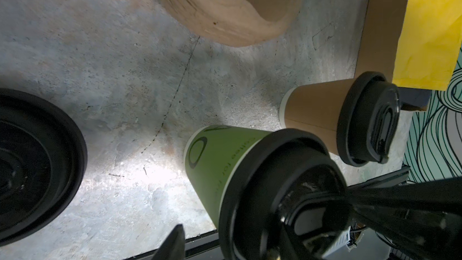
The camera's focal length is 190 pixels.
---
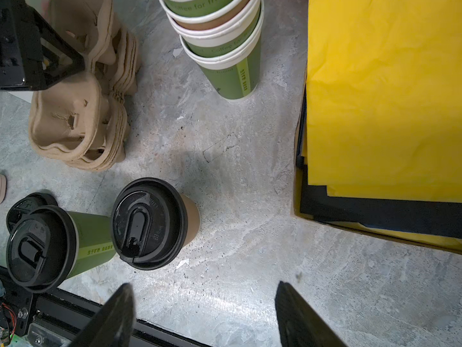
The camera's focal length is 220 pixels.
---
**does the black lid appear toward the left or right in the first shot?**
Right.

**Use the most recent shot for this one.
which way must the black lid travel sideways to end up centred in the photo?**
Right.

